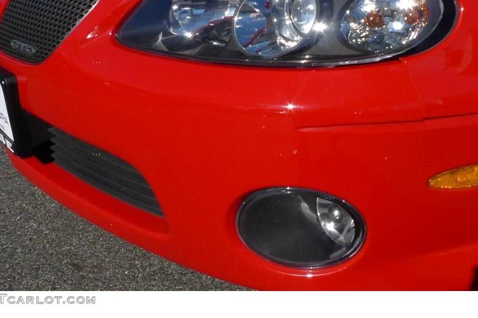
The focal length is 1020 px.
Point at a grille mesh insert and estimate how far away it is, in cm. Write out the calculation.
Location: (103, 171)
Endpoints: (49, 130), (162, 211)
Size in the image = sqrt((162 - 49)^2 + (211 - 130)^2) = 139 px
Actual size ≈ 24.6 cm
Depth = focal length * actual size / size in the image = 1020 * 24.6 / 139 = 180.5 cm
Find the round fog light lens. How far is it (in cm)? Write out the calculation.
Location: (300, 227)
Endpoints: (237, 217), (364, 236)
Size in the image = sqrt((364 - 237)^2 + (236 - 217)^2) = 128 px
Actual size ≈ 20.8 cm
Depth = focal length * actual size / size in the image = 1020 * 20.8 / 128 = 165.8 cm
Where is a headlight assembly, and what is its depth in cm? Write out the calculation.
Location: (289, 21)
Endpoints: (121, 28), (455, 18)
Size in the image = sqrt((455 - 121)^2 + (28 - 18)^2) = 334 px
Actual size ≈ 52.6 cm
Depth = focal length * actual size / size in the image = 1020 * 52.6 / 334 = 160.6 cm
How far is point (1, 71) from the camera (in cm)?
185.4
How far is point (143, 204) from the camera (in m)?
1.757
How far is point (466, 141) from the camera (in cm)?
154.5
